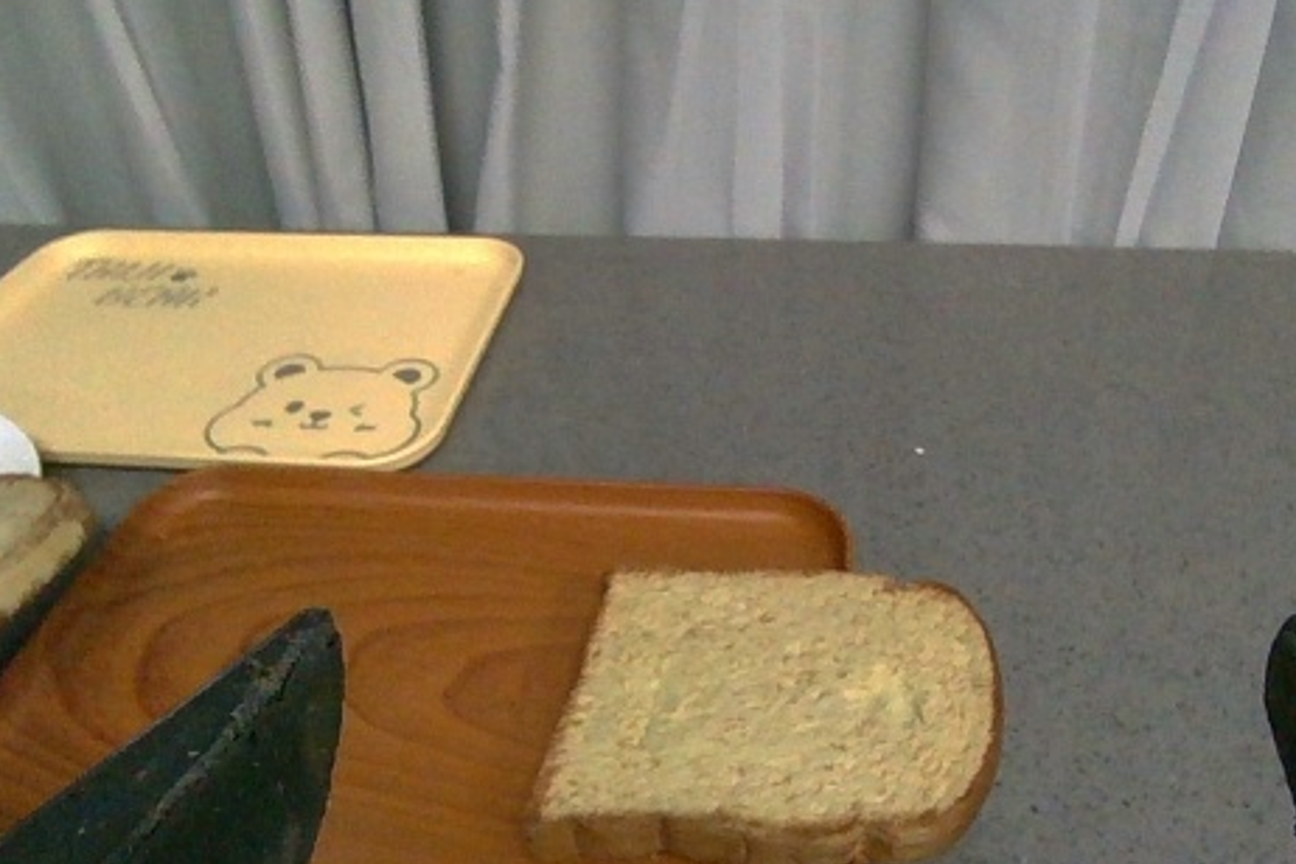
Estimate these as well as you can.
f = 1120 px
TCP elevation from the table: 24.3 cm.
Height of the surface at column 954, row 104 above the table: 9.7 cm.
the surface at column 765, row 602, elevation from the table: 2.8 cm.
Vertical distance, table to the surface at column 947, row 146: 7.0 cm.
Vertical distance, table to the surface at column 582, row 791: 2.5 cm.
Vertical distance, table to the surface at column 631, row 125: 7.6 cm.
